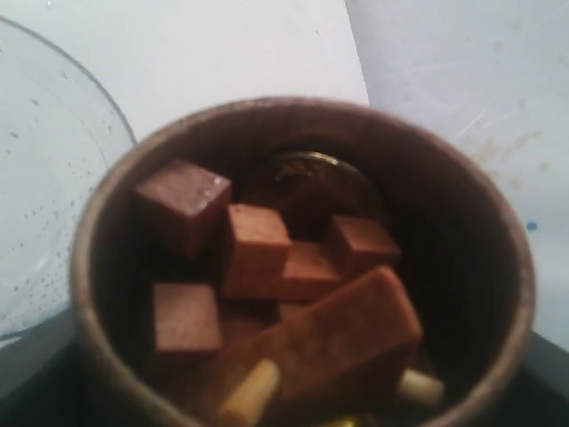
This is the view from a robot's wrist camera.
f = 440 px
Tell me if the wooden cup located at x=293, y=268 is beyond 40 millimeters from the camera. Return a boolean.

True

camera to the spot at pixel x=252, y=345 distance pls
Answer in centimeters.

Approx. 7 centimeters.

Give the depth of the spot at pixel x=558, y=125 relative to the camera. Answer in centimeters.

Approx. 52 centimeters.

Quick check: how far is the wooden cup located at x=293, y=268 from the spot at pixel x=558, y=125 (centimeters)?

Approx. 55 centimeters.

